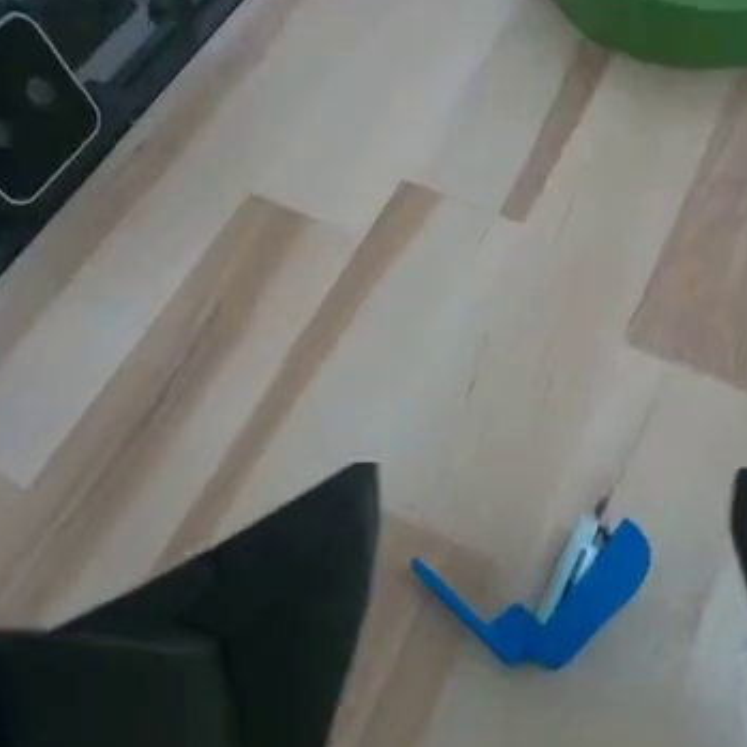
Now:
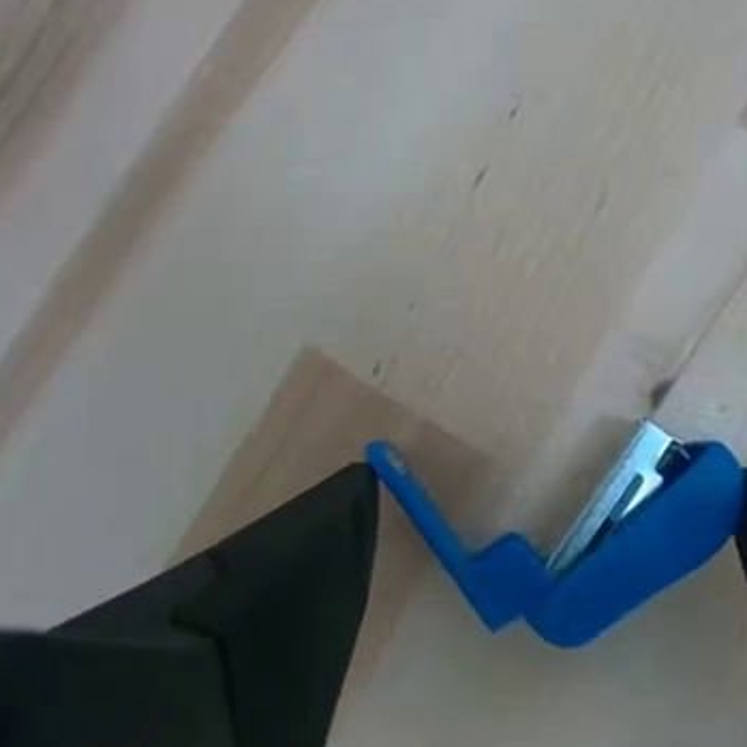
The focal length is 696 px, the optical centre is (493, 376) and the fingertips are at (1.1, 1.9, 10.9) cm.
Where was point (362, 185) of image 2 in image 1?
[398, 402]
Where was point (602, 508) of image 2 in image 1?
[564, 575]
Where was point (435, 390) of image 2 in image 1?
[457, 522]
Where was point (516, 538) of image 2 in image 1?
[518, 606]
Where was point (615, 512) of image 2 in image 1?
[572, 576]
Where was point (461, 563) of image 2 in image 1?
[484, 628]
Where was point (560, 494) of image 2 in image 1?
[544, 575]
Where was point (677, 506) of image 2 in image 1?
[614, 560]
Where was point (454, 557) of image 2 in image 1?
[480, 625]
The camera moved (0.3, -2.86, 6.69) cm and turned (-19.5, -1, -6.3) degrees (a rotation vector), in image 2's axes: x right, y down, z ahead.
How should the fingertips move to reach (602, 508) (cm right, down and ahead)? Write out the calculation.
Same point in image 1: (564, 575)
Lens distortion: small
Without the rotation = (564, 575) rotated by (19.5, 1, 6.3) degrees = (565, 340)
Disparity in y = 340 − 508 = -168 px
Pixels from centre = 340 − 376 = -36 px
Depth = (focal length × move down − pixels from centre × move ahead) ÷ disparity = (696 × (-2.86) − (-36) × 6.69) ÷ (-168) = (-1990.56 − (-240.84)) ÷ (-168) = -1749.72 ÷ (-168) = 10.4 cm
Right of the camera = (x − centre x) × depth ÷ focal length = (602 − 493) × 10.4 ÷ 696 = 1.6 cm
Down from the camera = (y − centre y) × depth ÷ focal length = (508 − 376) × 10.4 ÷ 696 = 2.0 cm
Offset = (right, down, depth) − fingertips = (1.6, 2.0, 10.4) − (1.1, 1.9, 10.9) = (0.5, 0.1, -0.5) cm
Between the fingers? yes
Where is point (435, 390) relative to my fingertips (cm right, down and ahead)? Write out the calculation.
Same point in image 1: (457, 522)
Lens distortion: small
Without the rotation = (457, 522) rotated by (19.5, 1, 6.3) degrees = (467, 279)
Disparity in y = 279 − 390 = -111 px
Pixels from centre = 279 − 376 = -97 px
Depth = (focal length × move down − pixels from centre × move ahead) ÷ disparity = (696 × (-2.86) − (-97) × 6.69) ÷ (-111) = (-1990.56 − (-648.93)) ÷ (-111) = -1341.63 ÷ (-111) = 12.1 cm
Right of the camera = (x − centre x) × depth ÷ focal length = (435 − 493) × 12.1 ÷ 696 = -1.0 cm
Down from the camera = (y − centre y) × depth ÷ focal length = (390 − 376) × 12.1 ÷ 696 = 0.2 cm
Offset = (right, down, depth) − fingertips = (-1.0, 0.2, 12.1) − (1.1, 1.9, 10.9) = (-2.1, -1.7, 1.2) cm
Between the fingers? no
